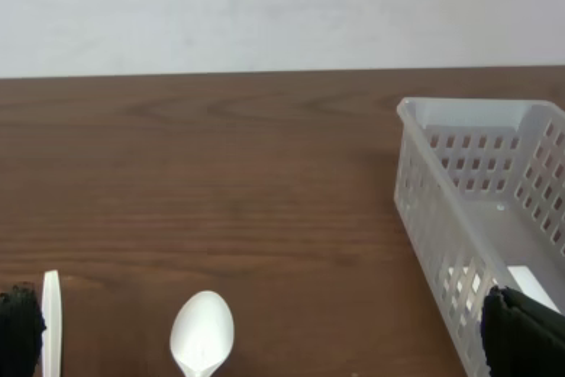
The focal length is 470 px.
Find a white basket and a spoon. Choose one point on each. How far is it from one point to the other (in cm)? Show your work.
White basket: pixel (522, 197), depth ≈ 37.7 cm
Spoon: pixel (203, 325), depth ≈ 28.4 cm
Difference in the image plane ≈ 25.5 cm
Depth difference = 37.7 − 28.4 = 9.3 cm
Total distance = √(difference in the image plane² + depth difference²) = √(25.5² + 9.3²) = 27.1 cm
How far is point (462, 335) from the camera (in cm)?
27.4
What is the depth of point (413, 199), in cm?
35.0
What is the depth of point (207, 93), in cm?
55.8
